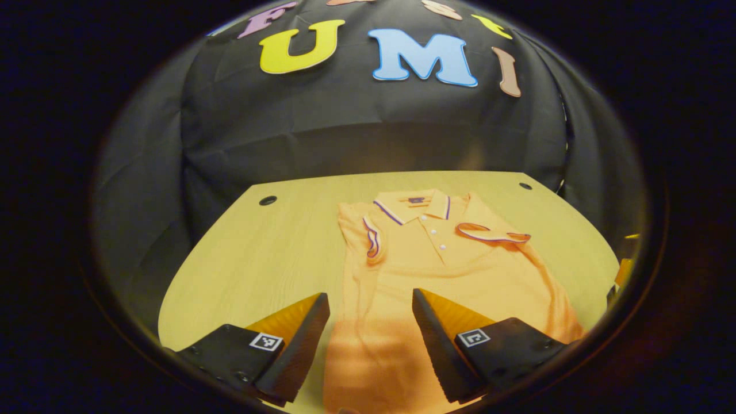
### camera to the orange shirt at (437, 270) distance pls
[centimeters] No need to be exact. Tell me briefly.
The orange shirt at (437, 270) sits 24 centimeters from the camera.

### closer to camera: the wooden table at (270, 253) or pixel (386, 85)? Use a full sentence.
Between the wooden table at (270, 253) and pixel (386, 85), the one closer to the camera is the wooden table at (270, 253).

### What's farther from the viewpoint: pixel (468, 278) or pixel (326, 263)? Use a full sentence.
Of the pair pixel (468, 278) and pixel (326, 263), the one farther out is pixel (326, 263).

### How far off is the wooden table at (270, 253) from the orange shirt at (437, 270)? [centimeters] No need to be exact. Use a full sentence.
The 3D distance between the orange shirt at (437, 270) and the wooden table at (270, 253) comes to 28 centimeters.

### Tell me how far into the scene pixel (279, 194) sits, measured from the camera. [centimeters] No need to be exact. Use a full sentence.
Relative to the camera, pixel (279, 194) sits at a depth of 52 centimeters.

